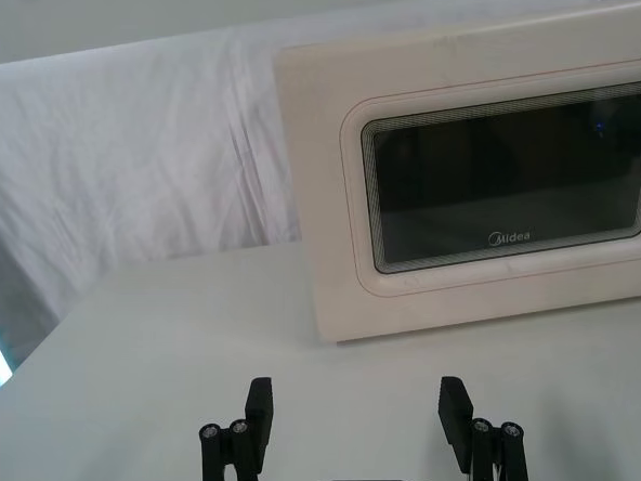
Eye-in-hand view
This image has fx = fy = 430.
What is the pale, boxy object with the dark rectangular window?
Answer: It is a microwave oven.
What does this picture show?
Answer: It shows a robot gripper in front of a Midea microwave on a white table, with a white cloth behind it.
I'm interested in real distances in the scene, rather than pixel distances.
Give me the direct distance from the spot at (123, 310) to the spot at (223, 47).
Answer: ~38.0 centimetres
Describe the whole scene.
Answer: A pale microwave with a dark window sits on a white table, partly cut off by the right side of the photo. A wrinkled white cloth hangs behind the table. Two black gripper fingers reach in from the bottom edge.
